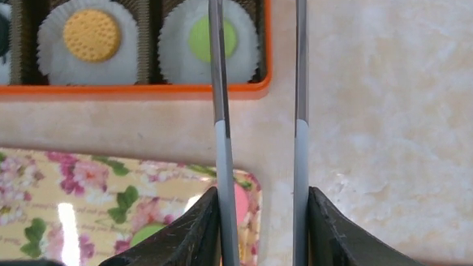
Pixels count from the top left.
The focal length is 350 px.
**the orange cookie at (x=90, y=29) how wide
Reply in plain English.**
My estimate is 5.0cm.

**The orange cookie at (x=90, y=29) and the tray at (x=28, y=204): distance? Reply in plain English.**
Somewhere around 17.2cm.

